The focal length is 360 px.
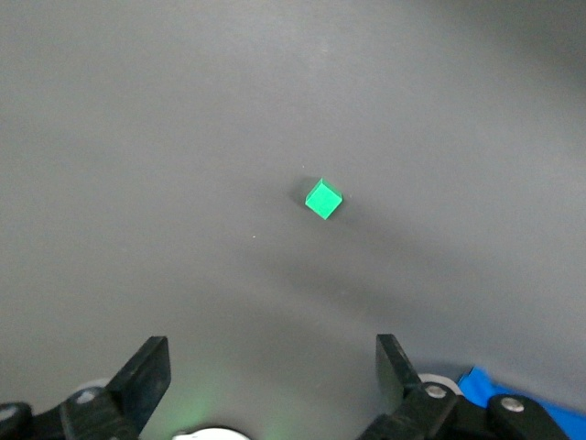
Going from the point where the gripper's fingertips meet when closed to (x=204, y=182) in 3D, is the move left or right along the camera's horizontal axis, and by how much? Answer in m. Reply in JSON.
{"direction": "left", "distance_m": 0.119}

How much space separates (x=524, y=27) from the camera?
0.412 meters

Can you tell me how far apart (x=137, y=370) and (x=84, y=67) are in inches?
19.04

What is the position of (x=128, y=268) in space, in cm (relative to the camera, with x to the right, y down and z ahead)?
(-26.3, 6.9, 55.6)

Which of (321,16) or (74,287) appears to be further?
(74,287)

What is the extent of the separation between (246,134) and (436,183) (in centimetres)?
26.4

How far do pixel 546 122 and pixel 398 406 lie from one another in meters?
0.478

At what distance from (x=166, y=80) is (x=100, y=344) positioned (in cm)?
45.4

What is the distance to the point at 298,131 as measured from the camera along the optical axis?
471 mm

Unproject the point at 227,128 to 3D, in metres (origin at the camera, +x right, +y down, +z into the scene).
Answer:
(-0.092, -0.128, 0.476)

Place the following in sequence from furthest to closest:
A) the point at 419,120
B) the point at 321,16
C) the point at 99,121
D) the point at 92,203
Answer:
the point at 92,203, the point at 99,121, the point at 419,120, the point at 321,16

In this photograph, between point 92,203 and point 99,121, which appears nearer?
point 99,121

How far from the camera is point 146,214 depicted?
52.4 centimetres

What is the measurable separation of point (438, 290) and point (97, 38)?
58.0 cm

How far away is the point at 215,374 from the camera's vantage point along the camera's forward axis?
1.998ft

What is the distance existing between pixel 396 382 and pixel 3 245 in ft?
2.187

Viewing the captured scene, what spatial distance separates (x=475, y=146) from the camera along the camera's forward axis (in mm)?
459

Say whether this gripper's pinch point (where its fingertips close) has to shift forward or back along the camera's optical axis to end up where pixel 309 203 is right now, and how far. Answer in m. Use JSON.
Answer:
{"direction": "forward", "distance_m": 0.307}

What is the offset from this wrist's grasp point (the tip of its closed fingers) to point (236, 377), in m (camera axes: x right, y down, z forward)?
(-0.091, 0.201, 0.443)

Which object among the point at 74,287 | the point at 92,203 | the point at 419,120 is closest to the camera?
the point at 419,120

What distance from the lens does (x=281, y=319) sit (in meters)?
0.564

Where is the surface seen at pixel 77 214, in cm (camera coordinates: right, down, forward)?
(-33.1, -1.4, 53.3)

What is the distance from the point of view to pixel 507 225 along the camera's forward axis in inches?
19.23

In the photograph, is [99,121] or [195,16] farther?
[99,121]

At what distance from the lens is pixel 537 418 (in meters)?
0.091

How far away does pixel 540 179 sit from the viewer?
465 millimetres

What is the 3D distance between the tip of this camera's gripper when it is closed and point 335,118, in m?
0.364
